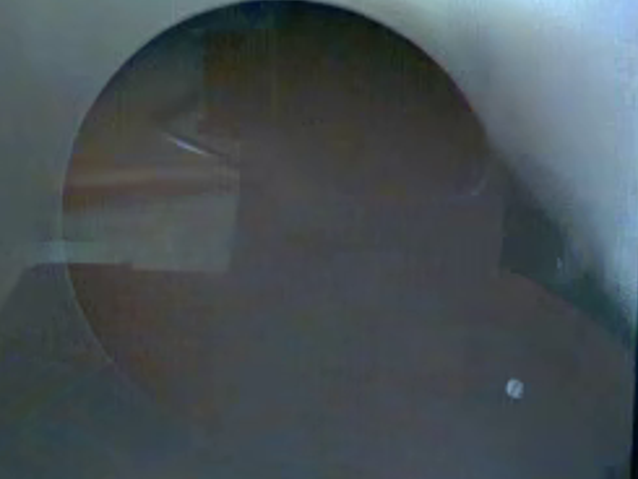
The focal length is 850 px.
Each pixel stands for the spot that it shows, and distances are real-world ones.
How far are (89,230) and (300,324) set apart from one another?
2.4cm

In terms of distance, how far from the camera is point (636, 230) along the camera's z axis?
87 mm

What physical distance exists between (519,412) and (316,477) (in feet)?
0.074

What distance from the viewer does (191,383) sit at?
0.295ft

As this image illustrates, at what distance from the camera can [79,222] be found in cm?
8.6

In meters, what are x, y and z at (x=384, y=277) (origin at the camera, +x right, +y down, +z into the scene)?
(0.007, 0.004, 0.088)

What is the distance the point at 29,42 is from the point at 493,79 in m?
0.046

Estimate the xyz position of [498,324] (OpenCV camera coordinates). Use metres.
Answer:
(0.018, 0.009, 0.089)

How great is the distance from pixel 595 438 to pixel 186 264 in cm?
4.6

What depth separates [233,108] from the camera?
84mm

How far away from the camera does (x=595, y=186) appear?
0.086 m

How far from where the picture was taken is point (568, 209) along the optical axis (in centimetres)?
8.6

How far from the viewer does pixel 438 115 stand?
3.31 inches

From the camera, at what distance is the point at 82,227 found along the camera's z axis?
0.283ft

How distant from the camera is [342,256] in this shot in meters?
0.088

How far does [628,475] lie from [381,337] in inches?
1.19

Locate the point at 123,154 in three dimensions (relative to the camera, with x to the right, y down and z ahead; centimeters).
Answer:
(-2.0, -0.9, 8.5)
